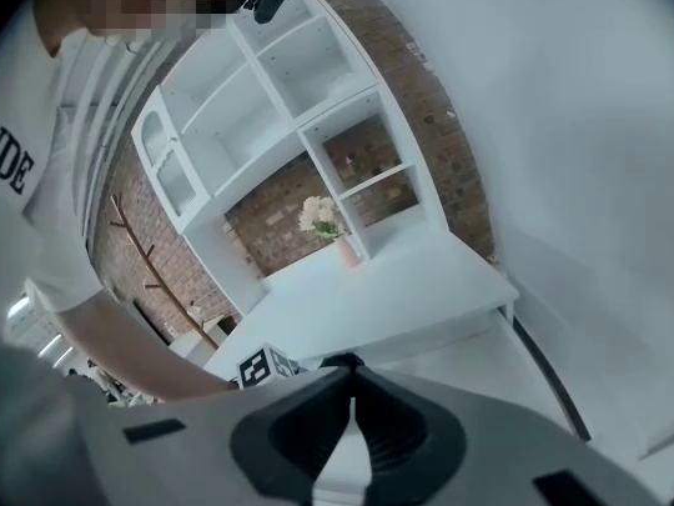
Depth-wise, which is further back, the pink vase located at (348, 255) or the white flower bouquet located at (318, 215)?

pink vase

